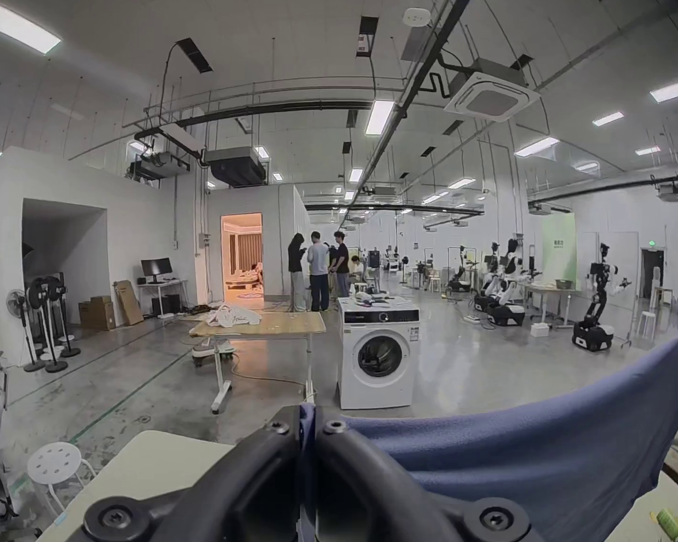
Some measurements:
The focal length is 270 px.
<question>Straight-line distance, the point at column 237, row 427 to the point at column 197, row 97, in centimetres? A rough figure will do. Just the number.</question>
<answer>662</answer>
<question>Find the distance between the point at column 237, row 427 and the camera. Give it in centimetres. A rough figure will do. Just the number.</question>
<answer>164</answer>
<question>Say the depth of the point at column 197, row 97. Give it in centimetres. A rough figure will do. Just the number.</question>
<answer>482</answer>
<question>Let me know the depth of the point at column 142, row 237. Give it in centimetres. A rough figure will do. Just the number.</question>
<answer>483</answer>
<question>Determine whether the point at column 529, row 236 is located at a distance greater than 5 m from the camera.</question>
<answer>Yep.</answer>
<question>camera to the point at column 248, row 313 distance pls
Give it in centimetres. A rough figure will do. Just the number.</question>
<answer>201</answer>
